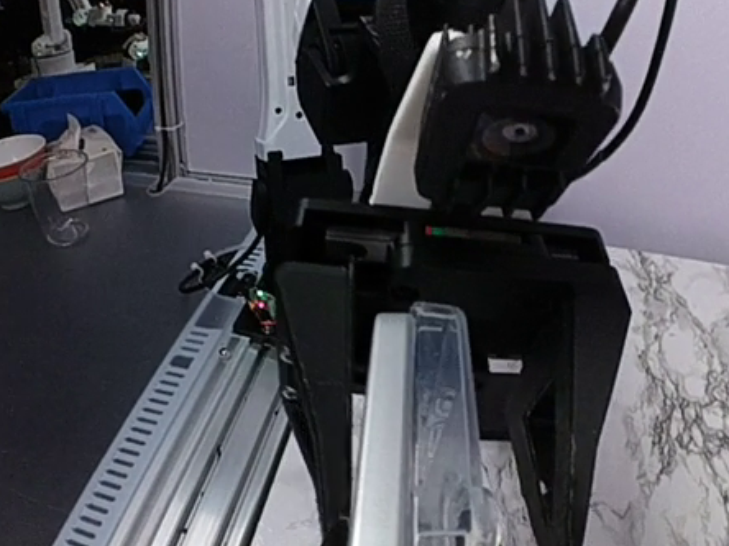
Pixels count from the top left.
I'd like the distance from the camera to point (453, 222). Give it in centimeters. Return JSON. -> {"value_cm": 17.7}
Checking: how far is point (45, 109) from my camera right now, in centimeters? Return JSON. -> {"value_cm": 74.7}
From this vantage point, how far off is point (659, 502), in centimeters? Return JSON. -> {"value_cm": 36.8}
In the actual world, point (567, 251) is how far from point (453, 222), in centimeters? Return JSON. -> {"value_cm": 3.9}
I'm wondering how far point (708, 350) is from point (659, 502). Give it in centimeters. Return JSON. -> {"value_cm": 22.1}
